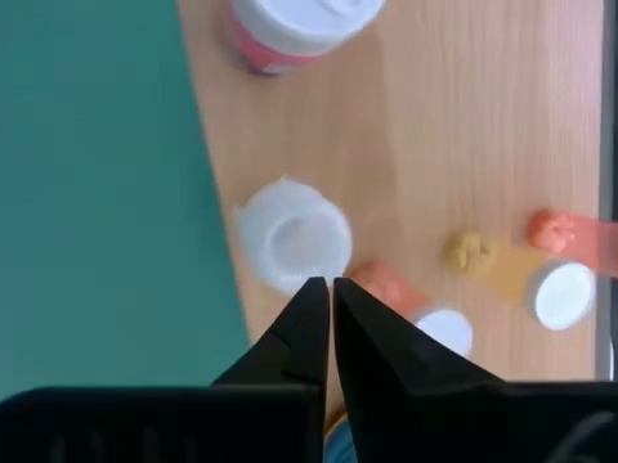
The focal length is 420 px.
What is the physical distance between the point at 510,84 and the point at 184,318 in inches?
7.32

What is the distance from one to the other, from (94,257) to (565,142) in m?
0.229

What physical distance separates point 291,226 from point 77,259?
94mm

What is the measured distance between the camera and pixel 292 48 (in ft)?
0.349

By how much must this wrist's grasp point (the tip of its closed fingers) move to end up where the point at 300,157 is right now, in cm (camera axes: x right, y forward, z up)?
(-1.2, 7.1, 5.0)

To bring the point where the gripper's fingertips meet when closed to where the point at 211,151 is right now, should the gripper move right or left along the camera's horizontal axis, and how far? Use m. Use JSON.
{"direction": "left", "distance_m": 0.048}

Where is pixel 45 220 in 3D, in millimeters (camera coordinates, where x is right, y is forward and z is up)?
(-108, 168, 4)

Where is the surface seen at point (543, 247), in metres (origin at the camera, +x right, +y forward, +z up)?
(0.119, 0.213, -0.008)

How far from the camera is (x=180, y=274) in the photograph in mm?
185

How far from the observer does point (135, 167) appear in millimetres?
171

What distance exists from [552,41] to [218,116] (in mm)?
159

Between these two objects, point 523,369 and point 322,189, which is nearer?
point 322,189

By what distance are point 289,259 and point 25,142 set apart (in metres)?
0.114

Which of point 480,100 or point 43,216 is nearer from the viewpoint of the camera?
point 43,216

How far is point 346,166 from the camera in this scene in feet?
0.612

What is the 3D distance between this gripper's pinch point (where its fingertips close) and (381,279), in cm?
8.3

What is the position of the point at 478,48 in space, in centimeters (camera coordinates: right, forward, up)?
(7.6, 18.8, 8.2)

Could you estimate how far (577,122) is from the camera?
208 mm

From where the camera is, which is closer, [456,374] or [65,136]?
[456,374]

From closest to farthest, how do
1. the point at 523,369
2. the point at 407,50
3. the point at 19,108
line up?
the point at 19,108 → the point at 407,50 → the point at 523,369

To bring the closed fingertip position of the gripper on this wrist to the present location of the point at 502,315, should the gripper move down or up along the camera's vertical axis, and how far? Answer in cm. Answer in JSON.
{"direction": "down", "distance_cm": 2.7}

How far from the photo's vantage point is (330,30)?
98 mm

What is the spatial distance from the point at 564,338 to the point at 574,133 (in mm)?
116

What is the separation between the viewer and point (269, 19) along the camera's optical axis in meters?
0.095

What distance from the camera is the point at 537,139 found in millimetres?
206

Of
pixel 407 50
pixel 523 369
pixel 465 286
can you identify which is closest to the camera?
pixel 407 50

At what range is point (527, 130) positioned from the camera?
20.3cm
